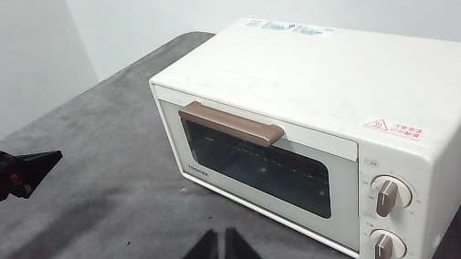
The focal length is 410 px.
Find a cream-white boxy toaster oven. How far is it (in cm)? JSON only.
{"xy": [346, 133], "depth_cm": 37.8}
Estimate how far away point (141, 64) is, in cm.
108.5
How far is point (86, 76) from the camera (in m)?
1.744
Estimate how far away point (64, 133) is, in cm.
87.5
